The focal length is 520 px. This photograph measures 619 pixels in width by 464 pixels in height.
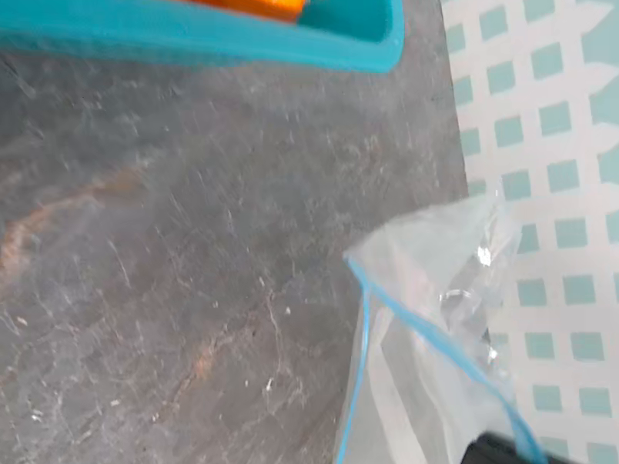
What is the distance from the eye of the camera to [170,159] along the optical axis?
0.912 feet

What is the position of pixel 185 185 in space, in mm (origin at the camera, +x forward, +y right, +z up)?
(284, -70, 24)

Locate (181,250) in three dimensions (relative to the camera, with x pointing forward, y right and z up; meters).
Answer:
(0.275, -0.070, -0.010)

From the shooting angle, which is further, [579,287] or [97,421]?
[579,287]

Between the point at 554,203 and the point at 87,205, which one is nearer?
the point at 87,205

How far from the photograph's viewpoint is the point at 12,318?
0.663 feet

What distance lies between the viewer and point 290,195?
0.356 meters

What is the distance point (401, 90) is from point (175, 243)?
316 millimetres

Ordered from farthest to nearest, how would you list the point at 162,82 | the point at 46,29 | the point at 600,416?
the point at 600,416, the point at 162,82, the point at 46,29

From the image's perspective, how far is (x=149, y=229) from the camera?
0.262 m

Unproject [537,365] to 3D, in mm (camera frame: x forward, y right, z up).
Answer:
(631, 269, -151)

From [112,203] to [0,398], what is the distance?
95 millimetres

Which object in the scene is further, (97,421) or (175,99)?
(175,99)

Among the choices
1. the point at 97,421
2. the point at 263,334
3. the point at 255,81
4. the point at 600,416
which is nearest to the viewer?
the point at 97,421

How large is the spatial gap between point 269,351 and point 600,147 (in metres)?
0.450

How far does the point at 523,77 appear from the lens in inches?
24.41

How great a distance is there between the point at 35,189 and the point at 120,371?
0.087m

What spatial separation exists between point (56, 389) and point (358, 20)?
22.2 centimetres

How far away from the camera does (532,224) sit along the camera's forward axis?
624 millimetres

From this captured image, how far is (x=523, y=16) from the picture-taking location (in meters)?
0.616

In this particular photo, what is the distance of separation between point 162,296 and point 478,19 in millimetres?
544

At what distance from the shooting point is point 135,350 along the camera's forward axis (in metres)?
0.244

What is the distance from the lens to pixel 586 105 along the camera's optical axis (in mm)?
585
